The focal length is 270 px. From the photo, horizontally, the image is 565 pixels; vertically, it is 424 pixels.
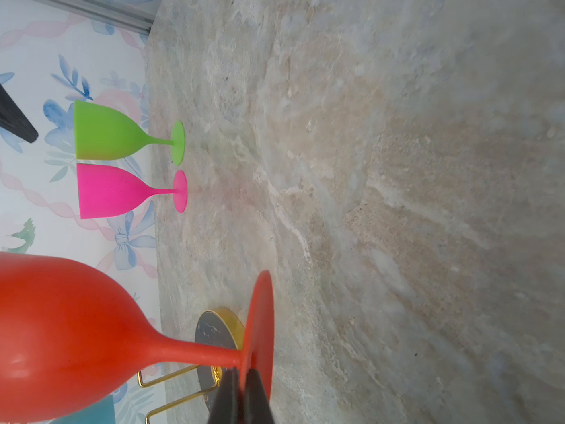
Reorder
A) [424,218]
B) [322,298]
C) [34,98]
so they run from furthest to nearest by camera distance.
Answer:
[34,98], [322,298], [424,218]

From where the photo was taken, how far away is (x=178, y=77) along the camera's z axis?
48.1 centimetres

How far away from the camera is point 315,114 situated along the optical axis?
0.794 feet

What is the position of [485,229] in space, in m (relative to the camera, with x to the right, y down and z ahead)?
(0.102, 0.009, 0.158)

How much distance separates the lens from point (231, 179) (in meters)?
0.350

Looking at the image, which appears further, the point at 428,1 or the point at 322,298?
the point at 322,298

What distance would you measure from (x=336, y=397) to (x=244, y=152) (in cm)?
25.0

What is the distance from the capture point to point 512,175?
5.93 inches

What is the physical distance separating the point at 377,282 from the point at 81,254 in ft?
2.076

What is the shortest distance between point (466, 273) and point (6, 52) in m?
0.827

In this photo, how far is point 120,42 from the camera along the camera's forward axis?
648mm

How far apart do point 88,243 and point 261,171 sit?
511 millimetres

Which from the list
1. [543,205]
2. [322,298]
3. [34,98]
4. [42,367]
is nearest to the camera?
[42,367]

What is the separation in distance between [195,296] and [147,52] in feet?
1.824

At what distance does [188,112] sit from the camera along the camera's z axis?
453 mm

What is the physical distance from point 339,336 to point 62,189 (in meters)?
0.638

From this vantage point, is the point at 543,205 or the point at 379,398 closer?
the point at 543,205

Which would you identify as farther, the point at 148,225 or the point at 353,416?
the point at 148,225

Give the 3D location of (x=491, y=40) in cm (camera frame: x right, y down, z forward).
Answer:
(10.0, -7.8, 15.8)

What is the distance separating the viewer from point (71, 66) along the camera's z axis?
0.573 meters

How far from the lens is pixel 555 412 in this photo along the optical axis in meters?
0.138

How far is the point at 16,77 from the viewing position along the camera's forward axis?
1.655 ft

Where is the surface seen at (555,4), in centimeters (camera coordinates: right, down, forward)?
(11.4, -8.2, 14.3)
